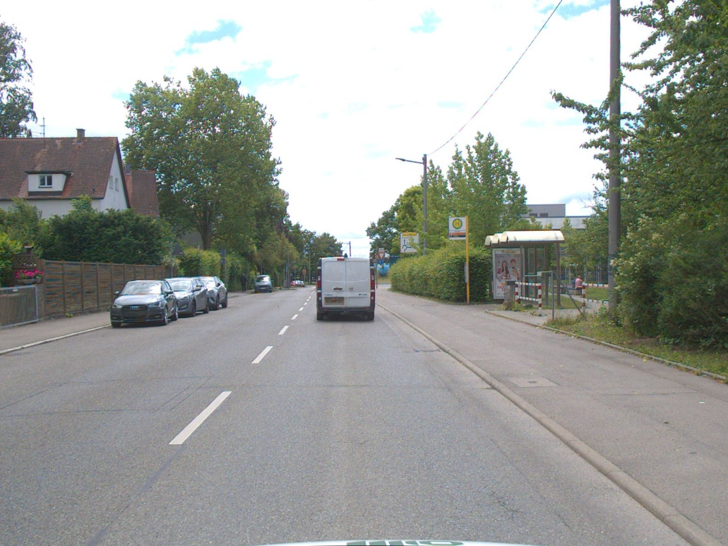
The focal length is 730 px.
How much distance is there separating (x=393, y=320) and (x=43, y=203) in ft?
128

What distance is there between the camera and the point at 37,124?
6506cm

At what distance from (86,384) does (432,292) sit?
30.2 meters

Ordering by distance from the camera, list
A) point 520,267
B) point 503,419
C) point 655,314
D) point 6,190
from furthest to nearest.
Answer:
point 6,190 > point 520,267 > point 655,314 > point 503,419

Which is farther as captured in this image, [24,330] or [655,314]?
[24,330]

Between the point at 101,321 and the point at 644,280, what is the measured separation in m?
18.2

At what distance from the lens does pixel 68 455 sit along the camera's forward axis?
629 centimetres

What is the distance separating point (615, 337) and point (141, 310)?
1450 centimetres

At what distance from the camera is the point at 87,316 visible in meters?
27.4

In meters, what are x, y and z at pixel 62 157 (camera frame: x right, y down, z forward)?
(-23.06, -8.41, 56.19)

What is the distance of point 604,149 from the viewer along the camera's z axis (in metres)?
15.3

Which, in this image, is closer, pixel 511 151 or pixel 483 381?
pixel 483 381

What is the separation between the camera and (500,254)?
30634mm

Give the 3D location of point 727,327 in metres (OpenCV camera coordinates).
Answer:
(6.15, 0.88, 12.41)

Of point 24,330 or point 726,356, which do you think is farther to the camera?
point 24,330

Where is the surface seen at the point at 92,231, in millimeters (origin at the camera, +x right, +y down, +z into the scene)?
(-15409, -2233, 41675)

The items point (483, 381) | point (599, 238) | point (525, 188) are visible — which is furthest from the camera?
point (599, 238)

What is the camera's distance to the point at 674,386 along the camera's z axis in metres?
9.34

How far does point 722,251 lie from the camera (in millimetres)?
12384

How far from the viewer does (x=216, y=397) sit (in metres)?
8.99

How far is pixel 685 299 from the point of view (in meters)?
12.8

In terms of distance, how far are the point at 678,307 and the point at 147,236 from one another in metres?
34.8

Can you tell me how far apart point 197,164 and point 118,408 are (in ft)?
237
